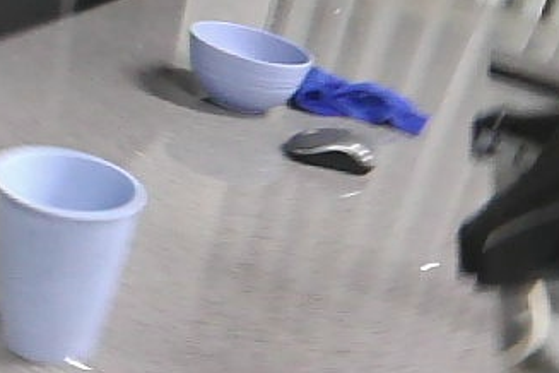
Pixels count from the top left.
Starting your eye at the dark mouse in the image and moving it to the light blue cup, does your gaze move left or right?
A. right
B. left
B
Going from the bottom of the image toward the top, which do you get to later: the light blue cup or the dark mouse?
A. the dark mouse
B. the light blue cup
A
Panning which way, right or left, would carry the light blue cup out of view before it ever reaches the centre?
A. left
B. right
B
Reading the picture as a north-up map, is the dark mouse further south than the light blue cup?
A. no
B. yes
A
